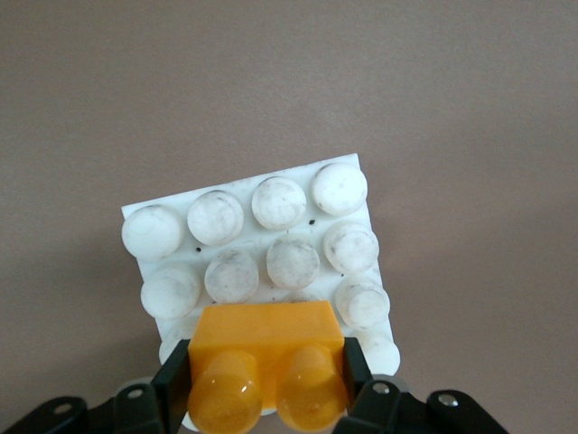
the surface at (445,395) distance to camera - 10.6 centimeters
range to the surface at (526,127) - 20.1 centimeters
the surface at (503,286) / the surface at (560,116) distance - 10.5 centimeters
the surface at (69,343) / the surface at (526,127) distance - 28.6 centimeters
the surface at (69,99) z distance from camera - 17.5 centimeters
sensor-to-surface at (503,286) distance - 21.2 centimeters
the surface at (69,343) range from camera - 19.0 centimeters
the surface at (560,116) distance from viewpoint - 20.3 centimeters
